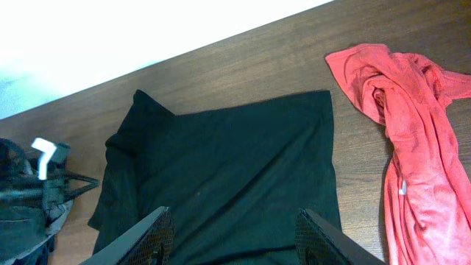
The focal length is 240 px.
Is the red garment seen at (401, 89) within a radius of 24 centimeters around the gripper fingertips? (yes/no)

No

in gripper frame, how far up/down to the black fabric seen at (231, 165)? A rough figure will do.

8 inches down

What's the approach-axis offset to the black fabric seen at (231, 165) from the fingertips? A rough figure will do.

14 inches

